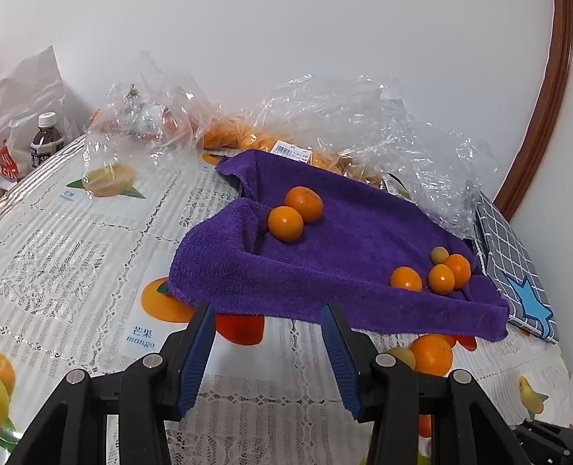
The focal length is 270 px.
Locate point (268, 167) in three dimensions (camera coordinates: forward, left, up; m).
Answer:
(0.329, 0.022, 0.081)

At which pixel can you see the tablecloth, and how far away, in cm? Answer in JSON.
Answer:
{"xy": [53, 269], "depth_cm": 13.7}

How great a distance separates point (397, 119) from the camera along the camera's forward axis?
0.441 metres

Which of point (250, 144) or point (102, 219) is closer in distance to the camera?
point (102, 219)

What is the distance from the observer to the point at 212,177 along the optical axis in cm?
31.5

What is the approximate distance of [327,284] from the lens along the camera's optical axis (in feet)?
0.590

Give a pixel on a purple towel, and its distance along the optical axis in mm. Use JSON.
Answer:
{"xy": [352, 243], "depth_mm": 292}

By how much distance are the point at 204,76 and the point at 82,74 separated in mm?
272

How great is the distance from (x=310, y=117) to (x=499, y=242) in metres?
0.438

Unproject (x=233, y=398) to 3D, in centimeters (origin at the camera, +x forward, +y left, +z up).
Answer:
(12.5, 2.8, -9.0)

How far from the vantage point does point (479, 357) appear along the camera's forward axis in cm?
21.4

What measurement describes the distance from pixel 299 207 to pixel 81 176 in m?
0.240

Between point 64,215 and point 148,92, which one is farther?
point 148,92

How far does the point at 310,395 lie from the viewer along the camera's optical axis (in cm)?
14.1

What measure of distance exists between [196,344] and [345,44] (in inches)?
20.53

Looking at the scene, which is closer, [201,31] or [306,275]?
[306,275]

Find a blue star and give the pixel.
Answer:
(530, 302)

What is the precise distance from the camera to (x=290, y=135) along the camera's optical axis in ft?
1.369

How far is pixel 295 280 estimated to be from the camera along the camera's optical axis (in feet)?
0.574

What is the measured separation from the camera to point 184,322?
15.1cm

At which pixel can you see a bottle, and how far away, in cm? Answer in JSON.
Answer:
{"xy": [47, 139], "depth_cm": 25.8}
